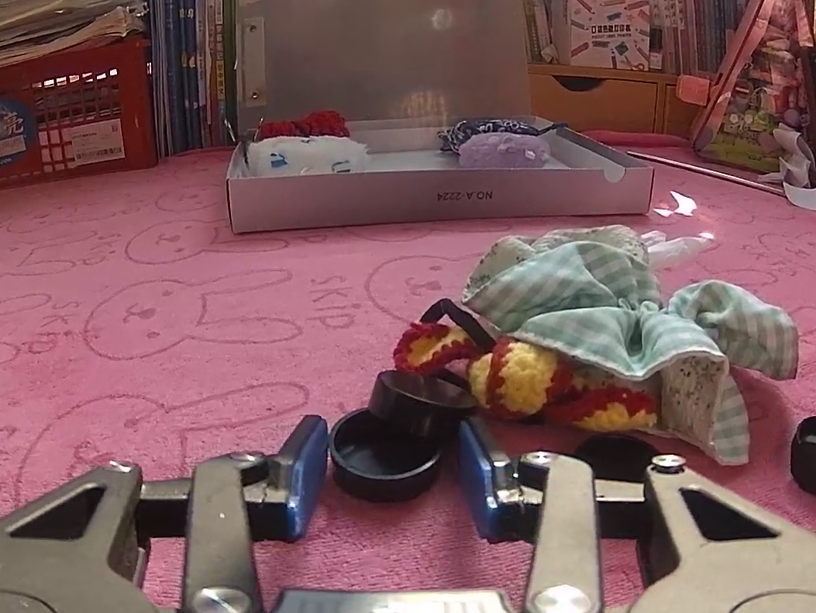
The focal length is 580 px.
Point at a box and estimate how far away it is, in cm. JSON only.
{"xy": [598, 29], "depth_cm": 63.9}
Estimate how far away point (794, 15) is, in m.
0.483
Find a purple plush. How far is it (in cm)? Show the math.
Position in the image: (487, 149)
Edge pixels: (459, 149), (549, 151)
Size in the image = sqrt((549 - 459)**2 + (151 - 149)**2) = 90 px
True size ~ 7.5 cm
Distance from the camera = focal length * true size / size in the image = 580 * 7.5 / 90 = 48.3 cm
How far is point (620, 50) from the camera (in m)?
0.651
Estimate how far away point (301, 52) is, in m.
0.575
